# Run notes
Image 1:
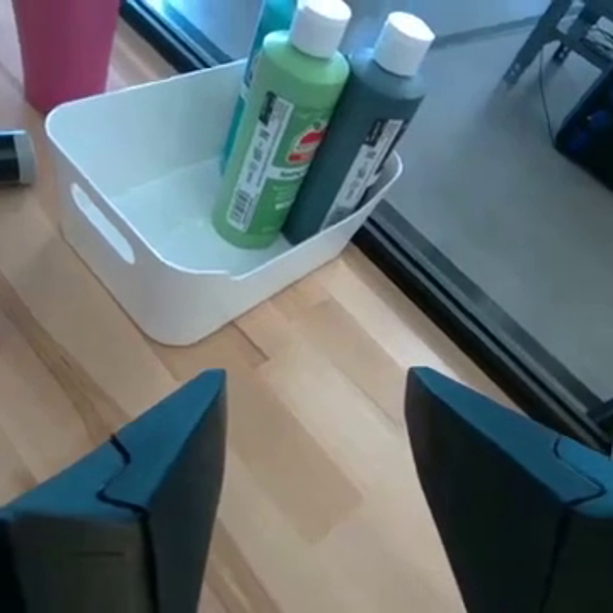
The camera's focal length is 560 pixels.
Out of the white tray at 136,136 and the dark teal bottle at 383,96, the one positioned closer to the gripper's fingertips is the dark teal bottle.
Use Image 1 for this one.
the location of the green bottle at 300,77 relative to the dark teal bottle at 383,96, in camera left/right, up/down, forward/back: 4.7 cm left, 0.4 cm up and 1.5 cm back
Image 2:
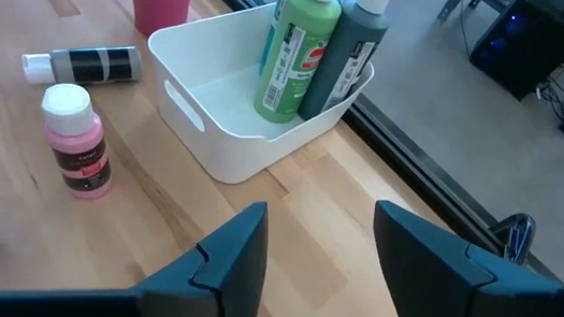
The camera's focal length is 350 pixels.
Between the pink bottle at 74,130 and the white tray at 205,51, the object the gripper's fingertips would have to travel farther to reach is the white tray.
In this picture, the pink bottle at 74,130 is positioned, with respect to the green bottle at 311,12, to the left.
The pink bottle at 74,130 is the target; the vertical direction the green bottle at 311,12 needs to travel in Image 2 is down.
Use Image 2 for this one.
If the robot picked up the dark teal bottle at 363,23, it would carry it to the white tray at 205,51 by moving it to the left in the frame.
